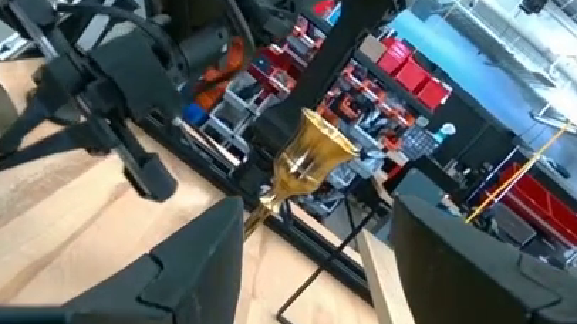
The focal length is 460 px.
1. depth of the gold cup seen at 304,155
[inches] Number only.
8.0
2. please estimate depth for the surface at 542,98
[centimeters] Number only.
443.1
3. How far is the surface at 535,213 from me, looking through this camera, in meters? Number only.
4.013
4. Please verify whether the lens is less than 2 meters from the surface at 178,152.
yep
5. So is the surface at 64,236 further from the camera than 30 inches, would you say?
nope
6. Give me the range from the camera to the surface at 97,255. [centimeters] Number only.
41.8
